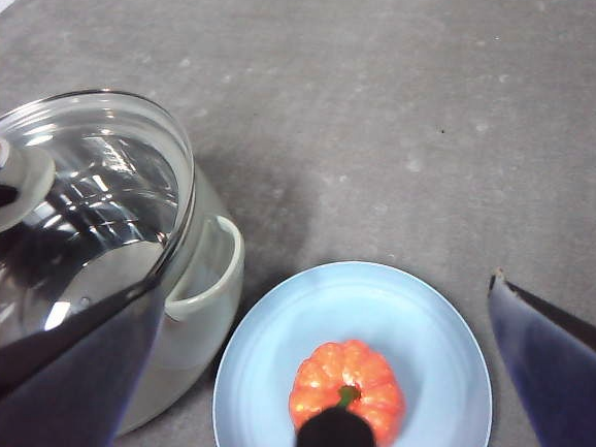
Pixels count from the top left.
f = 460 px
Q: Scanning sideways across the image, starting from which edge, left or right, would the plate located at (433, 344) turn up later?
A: left
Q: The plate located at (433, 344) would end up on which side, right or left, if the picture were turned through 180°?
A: left
